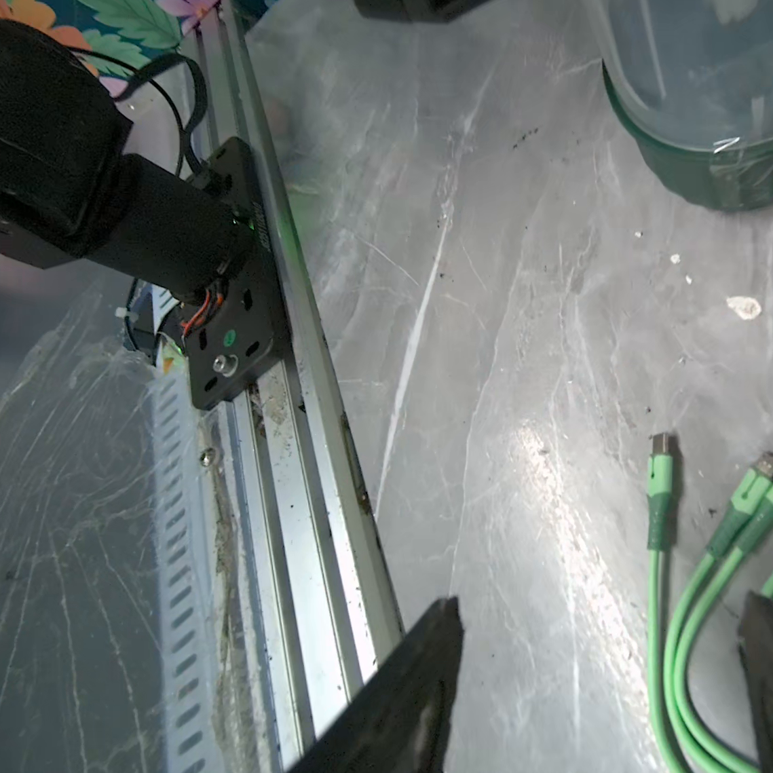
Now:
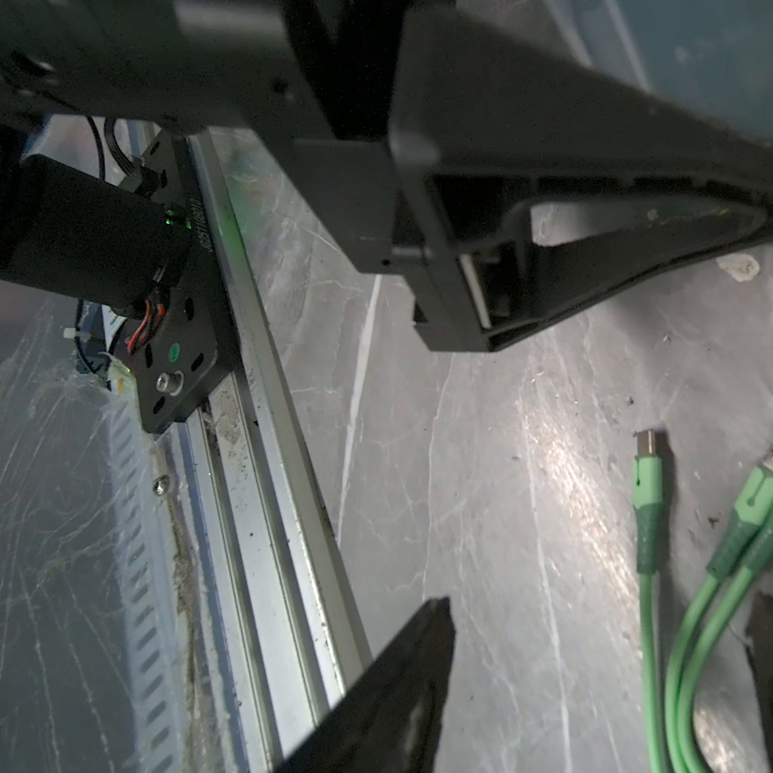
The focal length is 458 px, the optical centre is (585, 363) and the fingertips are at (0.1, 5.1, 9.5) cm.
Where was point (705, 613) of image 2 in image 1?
[702, 584]
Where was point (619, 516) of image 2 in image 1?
[634, 503]
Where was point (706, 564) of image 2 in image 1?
[705, 545]
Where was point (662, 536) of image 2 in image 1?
[669, 520]
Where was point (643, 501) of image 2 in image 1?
[656, 491]
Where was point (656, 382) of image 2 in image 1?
[671, 395]
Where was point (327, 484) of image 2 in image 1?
[368, 465]
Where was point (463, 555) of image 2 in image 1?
[492, 532]
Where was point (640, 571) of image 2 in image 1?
[650, 548]
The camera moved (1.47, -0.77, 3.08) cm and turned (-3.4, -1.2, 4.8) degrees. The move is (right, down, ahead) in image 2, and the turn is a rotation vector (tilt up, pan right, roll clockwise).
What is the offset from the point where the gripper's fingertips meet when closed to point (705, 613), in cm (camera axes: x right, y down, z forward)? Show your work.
Same point in image 1: (702, 584)
Lens distortion: small
Without the rotation = (702, 584) rotated by (3.4, 1.2, -4.8) degrees = (726, 542)
Disparity in y = 542 − 613 = -71 px
Pixels from centre = 542 − 363 = 179 px
Depth = (focal length × move down − pixels from centre × move ahead) / disparity = (458 × (-0.77) − 179 × 3.08) / (-71) = (-352.66 − 551.32) / (-71) = -903.98 / (-71) = 12.7 cm
Right of the camera ≈ 3.3 cm
Down from the camera ≈ 6.5 cm
From the fingertips = (right, down, depth) − fingertips = (3.3, 6.5, 12.7) − (0.1, 5.1, 9.5) = (3.2, 1.4, 3.2) cm
If I closed now, would that point be between the fingertips? no
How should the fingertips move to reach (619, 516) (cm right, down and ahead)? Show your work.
Same point in image 1: (634, 503)
Lens distortion: small
Without the rotation = (634, 503) rotated by (3.4, 1.2, -4.8) degrees = (653, 469)
Disparity in y = 469 − 516 = -47 px
Pixels from centre = 469 − 363 = 106 px
Depth = (focal length × move down − pixels from centre × move ahead) / disparity = (458 × (-0.77) − 106 × 3.08) / (-47) = (-352.66 − 326.48) / (-47) = -679.14 / (-47) = 14.4 cm
Right of the camera ≈ 1.1 cm
Down from the camera ≈ 4.5 cm
From the fingertips = (right, down, depth) − fingertips = (1.1, 4.5, 14.4) − (0.1, 5.1, 9.5) = (1.0, -0.6, 4.9) cm
If I closed now, would that point be between the fingertips? no
